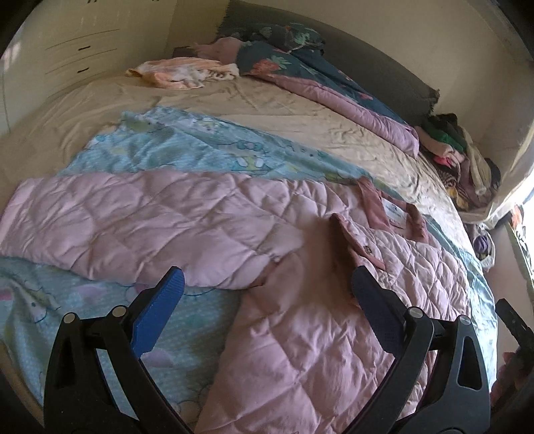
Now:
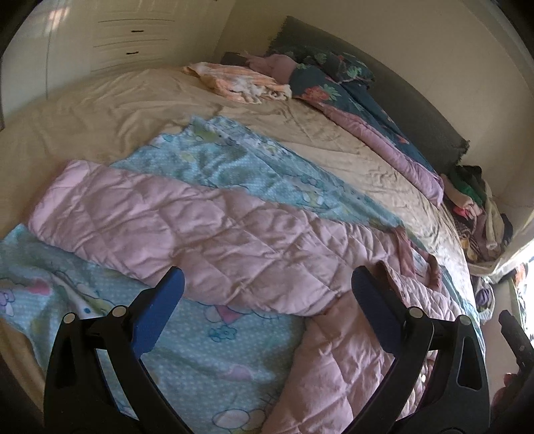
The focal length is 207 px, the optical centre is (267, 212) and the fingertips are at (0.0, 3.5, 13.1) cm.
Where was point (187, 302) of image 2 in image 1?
[110, 285]
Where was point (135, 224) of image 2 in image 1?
[62, 220]
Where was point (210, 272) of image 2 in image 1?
[118, 250]
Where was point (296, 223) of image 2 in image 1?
[219, 187]
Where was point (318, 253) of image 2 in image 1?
[245, 215]
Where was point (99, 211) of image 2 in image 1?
[39, 216]
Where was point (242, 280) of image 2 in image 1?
[147, 254]
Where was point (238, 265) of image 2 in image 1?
[143, 239]
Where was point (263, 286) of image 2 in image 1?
[167, 258]
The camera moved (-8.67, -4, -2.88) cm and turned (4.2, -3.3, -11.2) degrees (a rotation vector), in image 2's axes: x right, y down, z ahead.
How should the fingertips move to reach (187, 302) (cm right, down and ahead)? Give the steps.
Match in image 1: (110, 285)
Lens distortion: too large to triangulate
Depth by eye: about 19.5 cm
Right of the camera: about -8.6 cm
Down from the camera: about 9.7 cm
Offset = (right, down, depth) - fingertips = (-8.6, 9.7, 19.5) - (0.0, 3.5, 13.1) = (-8.6, 6.2, 6.4) cm
Would the fingertips close on that exact spot? no
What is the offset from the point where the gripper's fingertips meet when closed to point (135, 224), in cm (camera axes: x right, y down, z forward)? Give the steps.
Match in image 1: (62, 220)
Lens distortion: too large to triangulate
Depth by eye: about 20.0 cm
Right of the camera: about -15.1 cm
Down from the camera: about 1.4 cm
Offset = (right, down, depth) - fingertips = (-15.1, 1.4, 20.0) - (0.0, 3.5, 13.1) = (-15.1, -2.1, 6.9) cm
Would the fingertips close on that exact spot? no
